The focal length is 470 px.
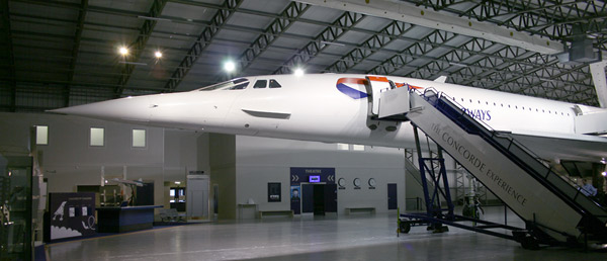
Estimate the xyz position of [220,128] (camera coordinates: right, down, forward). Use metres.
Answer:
(-1.78, -0.03, 10.06)

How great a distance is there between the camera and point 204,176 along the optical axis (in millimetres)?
20969

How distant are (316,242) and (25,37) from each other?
17538 millimetres

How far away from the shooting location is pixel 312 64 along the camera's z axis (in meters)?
27.0

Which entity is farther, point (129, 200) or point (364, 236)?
point (129, 200)

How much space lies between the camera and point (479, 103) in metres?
13.0

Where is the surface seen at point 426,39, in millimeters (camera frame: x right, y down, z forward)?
(6269, -4618, 24031)

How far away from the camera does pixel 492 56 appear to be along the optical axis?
84.2 ft

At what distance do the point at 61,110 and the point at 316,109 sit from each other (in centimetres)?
525

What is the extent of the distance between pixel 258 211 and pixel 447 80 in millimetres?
16698

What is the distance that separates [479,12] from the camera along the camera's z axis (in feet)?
69.4

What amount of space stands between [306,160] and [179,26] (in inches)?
338

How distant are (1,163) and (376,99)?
8236mm

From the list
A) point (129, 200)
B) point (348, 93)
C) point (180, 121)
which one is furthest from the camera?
point (129, 200)

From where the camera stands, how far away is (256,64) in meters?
26.3

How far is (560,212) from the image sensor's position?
860 cm

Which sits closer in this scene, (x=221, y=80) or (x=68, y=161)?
(x=68, y=161)

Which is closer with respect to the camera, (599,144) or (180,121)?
(180,121)

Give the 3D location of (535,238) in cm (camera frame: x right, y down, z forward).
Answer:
(460, 213, 933)

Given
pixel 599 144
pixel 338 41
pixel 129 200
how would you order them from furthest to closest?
pixel 338 41
pixel 129 200
pixel 599 144

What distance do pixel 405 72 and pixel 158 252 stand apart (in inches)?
907

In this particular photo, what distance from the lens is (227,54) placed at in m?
24.5

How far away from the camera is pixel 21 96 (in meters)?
28.1
